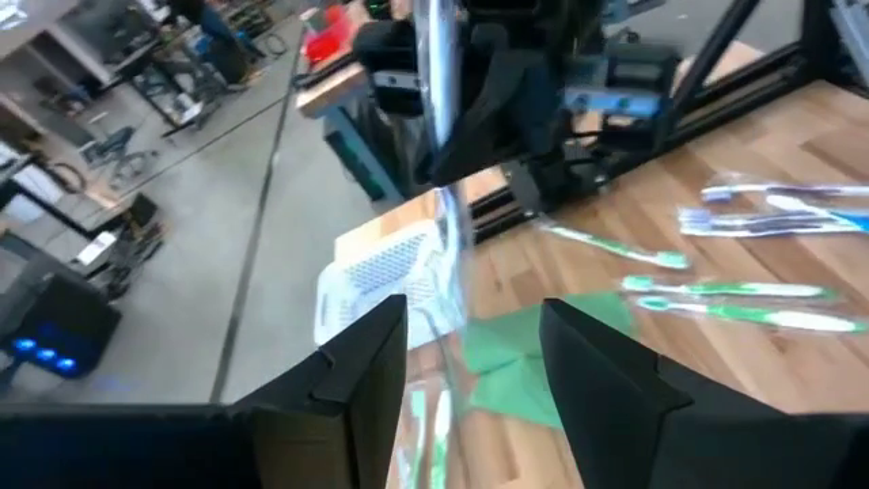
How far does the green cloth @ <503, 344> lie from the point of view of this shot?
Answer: about 50.8 centimetres
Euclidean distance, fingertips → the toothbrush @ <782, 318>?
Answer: about 43.8 centimetres
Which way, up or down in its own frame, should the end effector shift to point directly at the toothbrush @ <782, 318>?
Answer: down
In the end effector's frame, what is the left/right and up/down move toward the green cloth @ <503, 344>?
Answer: right by 6.5 centimetres, then down by 22.2 centimetres
